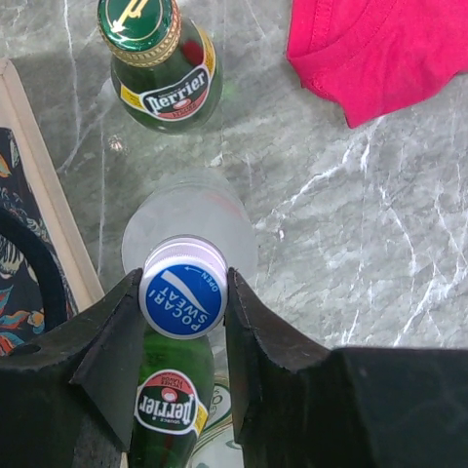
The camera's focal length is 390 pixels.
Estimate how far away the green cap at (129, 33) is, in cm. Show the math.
Physical size ≈ 2.7 cm
Endpoints: (101, 33), (179, 33)
Size in pixels = 179 - 101 = 78 px
Distance from the camera = focal length * physical size / size in pixels = 390 * 2.7 / 78 = 13.5 cm
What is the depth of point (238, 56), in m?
0.302
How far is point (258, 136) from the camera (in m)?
0.314
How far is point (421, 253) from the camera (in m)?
0.332
